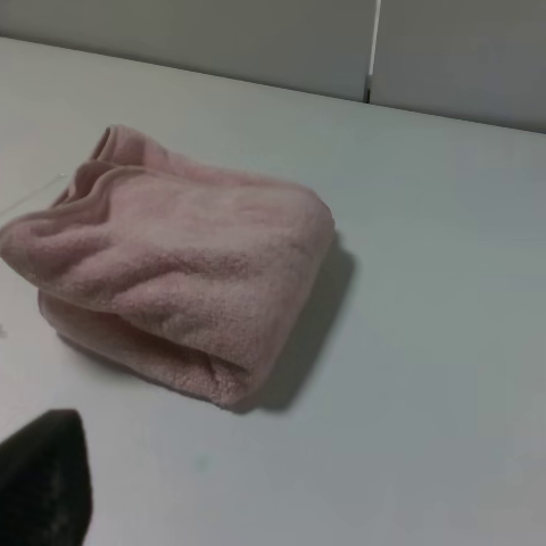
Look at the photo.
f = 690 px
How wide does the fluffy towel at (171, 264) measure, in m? About 0.167 metres.
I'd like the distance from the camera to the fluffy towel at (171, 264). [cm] About 42.1 centimetres.
